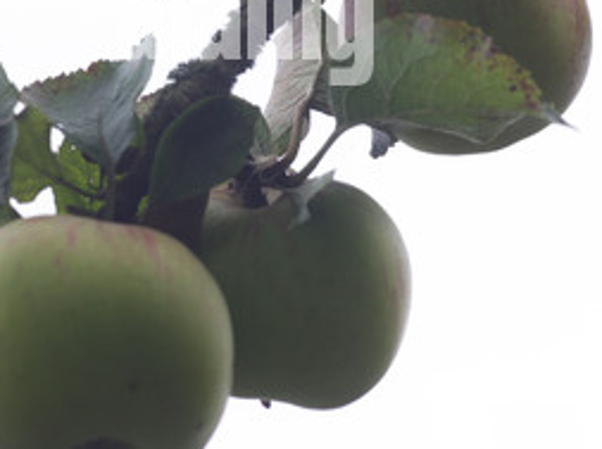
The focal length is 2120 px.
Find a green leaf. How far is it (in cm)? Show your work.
Position in the image: (439, 81)
Edge pixels: (331, 86), (541, 93)
Size in the image = √((541 - 331)² + (93 - 86)²) = 210 px
Actual size ≈ 5.8 cm
Distance = focal length × actual size / size in the image = 2120 × 5.8 / 210 = 58.6 cm
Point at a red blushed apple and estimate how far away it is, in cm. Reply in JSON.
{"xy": [505, 13], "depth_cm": 64.4}
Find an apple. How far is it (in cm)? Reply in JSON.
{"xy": [79, 359], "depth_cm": 53.3}
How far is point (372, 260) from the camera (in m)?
0.612
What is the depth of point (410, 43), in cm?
58.5
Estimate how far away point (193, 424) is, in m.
0.550
